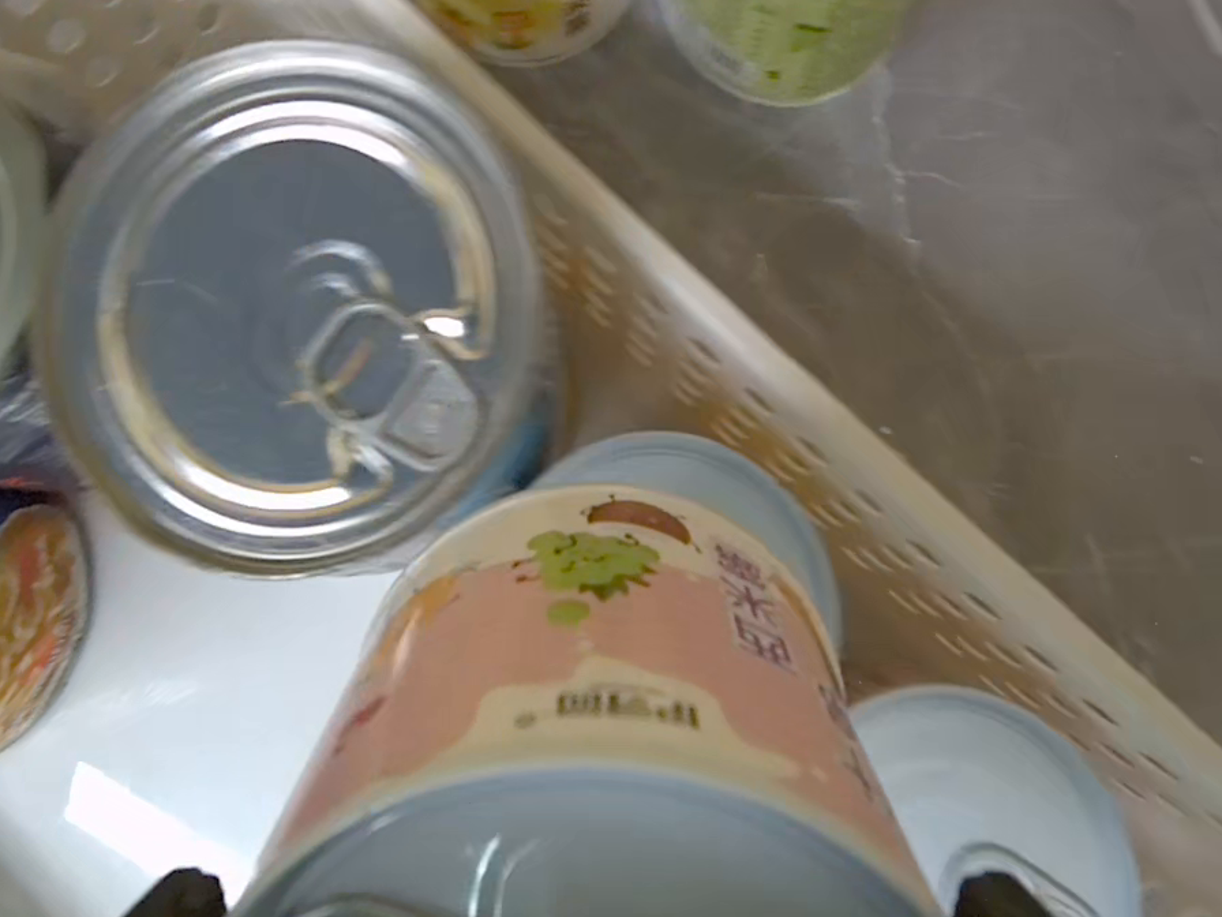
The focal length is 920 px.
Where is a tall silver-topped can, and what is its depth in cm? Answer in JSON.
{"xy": [295, 341], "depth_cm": 15.7}
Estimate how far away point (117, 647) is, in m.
0.257
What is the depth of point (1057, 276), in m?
0.269
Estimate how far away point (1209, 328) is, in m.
0.266
